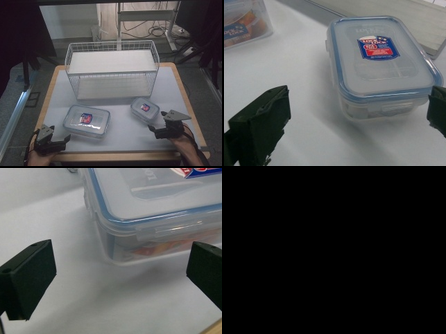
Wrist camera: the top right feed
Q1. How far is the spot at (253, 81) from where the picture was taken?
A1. 19.4cm

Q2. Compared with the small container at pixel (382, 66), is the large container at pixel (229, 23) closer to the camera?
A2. no

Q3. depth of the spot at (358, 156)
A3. 13.6cm

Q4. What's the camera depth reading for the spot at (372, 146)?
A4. 14.1cm

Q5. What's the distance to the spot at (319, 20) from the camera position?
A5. 28.0cm

